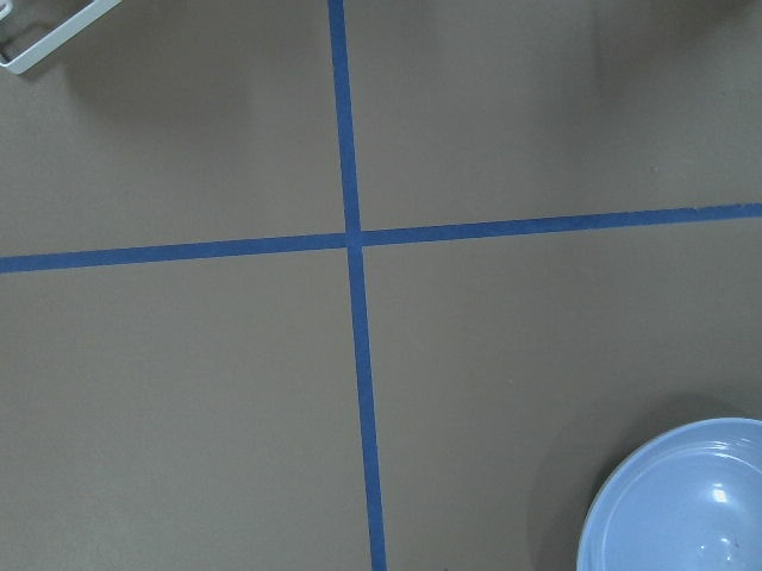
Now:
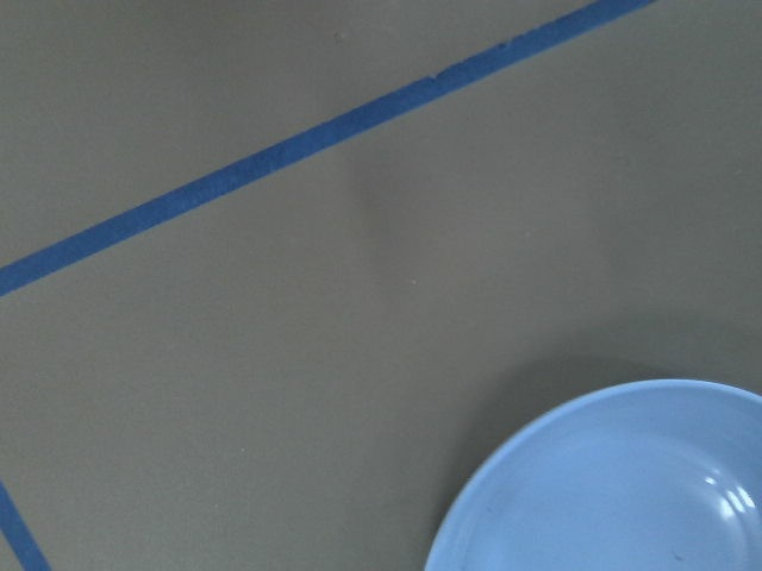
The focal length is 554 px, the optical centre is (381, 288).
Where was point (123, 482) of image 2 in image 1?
[432, 374]
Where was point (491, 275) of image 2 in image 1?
[686, 334]
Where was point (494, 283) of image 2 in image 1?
[687, 339]
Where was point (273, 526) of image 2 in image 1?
[505, 436]
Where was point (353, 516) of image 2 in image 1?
[553, 448]
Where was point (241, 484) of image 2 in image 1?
[497, 403]
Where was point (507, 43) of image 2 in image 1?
[742, 206]
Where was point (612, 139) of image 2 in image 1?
out of view
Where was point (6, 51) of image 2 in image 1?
[473, 109]
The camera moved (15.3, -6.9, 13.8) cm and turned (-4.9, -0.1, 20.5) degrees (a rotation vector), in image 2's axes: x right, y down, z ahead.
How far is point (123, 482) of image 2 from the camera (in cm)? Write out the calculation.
Match in image 1: (432, 374)
Lens distortion: small
Corrected for the turn = (432, 374) rotated by (4.9, 0.1, -20.5) degrees = (451, 304)
Shift in x = 451 - 123 = 328 px
Pixels from centre = 451 - 381 = 70 px
Depth = (focal length * move right - pixels from centre * move ahead) / shift = (554 * 15.3 - 70 * 13.8) / 328 = (8476.2 - 966) / 328 = 7510.2 / 328 = 22.9 cm
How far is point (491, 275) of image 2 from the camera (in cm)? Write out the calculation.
Match in image 1: (686, 334)
Lens distortion: small
Corrected for the turn = (686, 334) rotated by (4.9, 0.1, -20.5) degrees = (677, 177)
Shift in x = 677 - 491 = 186 px
Pixels from centre = 677 - 381 = 296 px
Depth = (focal length * move right - pixels from centre * move ahead) / shift = (554 * 15.3 - 296 * 13.8) / 186 = (8476.2 - 4084.8) / 186 = 4391.4 / 186 = 23.6 cm
